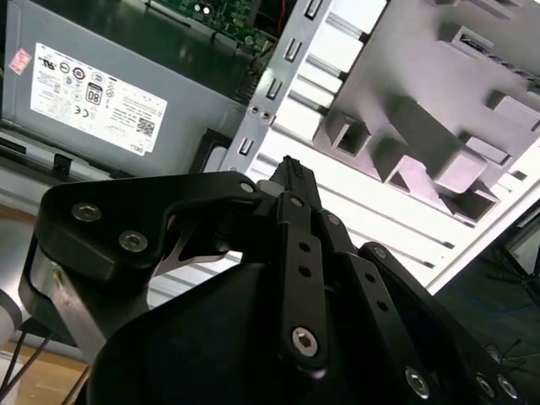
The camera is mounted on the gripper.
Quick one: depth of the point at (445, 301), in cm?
Estimated at 162.7 centimetres.
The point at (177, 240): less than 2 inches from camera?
Nope.
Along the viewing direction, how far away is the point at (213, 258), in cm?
I'd say 11.4 centimetres.
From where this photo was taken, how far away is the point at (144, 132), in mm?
The camera is 211 millimetres from the point at (144, 132).
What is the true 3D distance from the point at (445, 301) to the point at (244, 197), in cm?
About 182.0 centimetres, straight-line.
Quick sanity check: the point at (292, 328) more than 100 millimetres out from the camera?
Nope.
